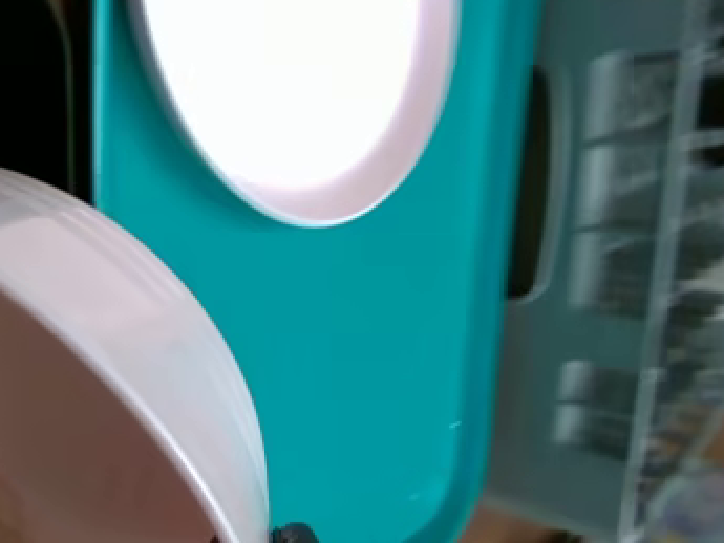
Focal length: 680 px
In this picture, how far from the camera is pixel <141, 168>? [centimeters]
It's 22.7 centimeters away.
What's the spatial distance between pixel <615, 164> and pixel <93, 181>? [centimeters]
approx 33.2 centimeters
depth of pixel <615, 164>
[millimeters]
Maybe 435 millimeters.
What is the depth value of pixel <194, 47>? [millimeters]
Around 234 millimeters.
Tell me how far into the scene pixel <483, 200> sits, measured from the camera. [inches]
Roughly 17.2 inches.
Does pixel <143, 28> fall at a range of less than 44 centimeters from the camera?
Yes.
